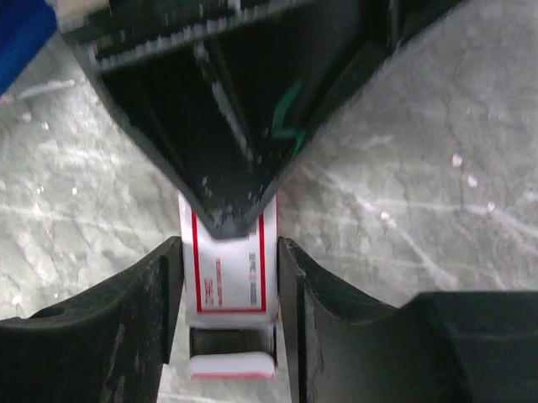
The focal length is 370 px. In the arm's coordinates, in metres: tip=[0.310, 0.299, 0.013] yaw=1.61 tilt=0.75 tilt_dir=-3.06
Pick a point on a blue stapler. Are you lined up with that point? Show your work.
Blue stapler: at (13, 24)
Spot straight below the gripper: (230, 245)
Error right in the picture ≈ -0.081 m
Error up in the picture ≈ 0.085 m
Picture right, in the arm's axes = (cos(yaw), sin(yaw)) = (cos(1.61), sin(1.61)) = (-0.039, 0.999)
Picture up, in the arm's axes = (-sin(yaw), cos(yaw)) = (-0.999, -0.039)
Move = error right · picture right + error up · picture up = -0.081 · (-0.039, 0.999) + 0.085 · (-0.999, -0.039) = (-0.082, -0.084) m
New position = tip + move = (0.310, 0.299) + (-0.082, -0.084) = (0.228, 0.215) m
Distance to move = √((-0.082)² + (-0.084)²) = 0.117 m
Lined up (within 0.02 m)? 0.117 ≥ 0.02, so no
